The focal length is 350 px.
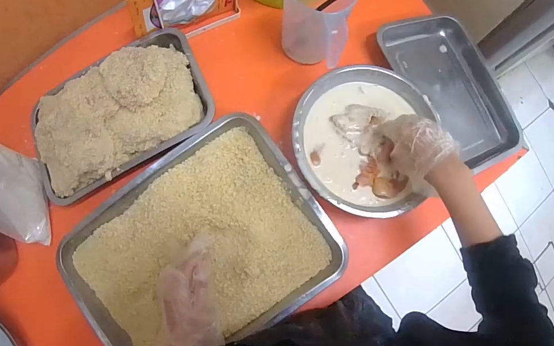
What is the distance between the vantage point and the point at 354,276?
0.521 meters

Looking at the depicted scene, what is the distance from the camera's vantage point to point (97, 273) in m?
0.473

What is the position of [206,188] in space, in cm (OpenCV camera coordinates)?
(-10.6, 2.2, 51.0)

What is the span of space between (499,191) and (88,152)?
66.39 inches

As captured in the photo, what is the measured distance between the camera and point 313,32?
1.686ft

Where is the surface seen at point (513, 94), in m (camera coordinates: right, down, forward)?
(1.268, -0.471, 1.536)

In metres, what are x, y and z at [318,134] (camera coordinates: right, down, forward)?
(0.060, -0.058, 0.510)

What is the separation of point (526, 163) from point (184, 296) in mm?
1770

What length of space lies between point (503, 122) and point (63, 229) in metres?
0.856

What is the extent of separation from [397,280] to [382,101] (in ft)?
3.435

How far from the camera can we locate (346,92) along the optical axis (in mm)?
528

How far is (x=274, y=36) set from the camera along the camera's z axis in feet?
1.921

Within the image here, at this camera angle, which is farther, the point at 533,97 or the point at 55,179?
the point at 533,97

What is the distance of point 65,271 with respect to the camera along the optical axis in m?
0.440

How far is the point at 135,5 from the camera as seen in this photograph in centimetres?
45.9

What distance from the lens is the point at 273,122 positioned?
575 mm

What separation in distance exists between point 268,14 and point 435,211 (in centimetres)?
46.1

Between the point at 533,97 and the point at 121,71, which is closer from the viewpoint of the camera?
the point at 121,71

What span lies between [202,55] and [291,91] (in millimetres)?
177

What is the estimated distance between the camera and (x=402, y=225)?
1.736ft
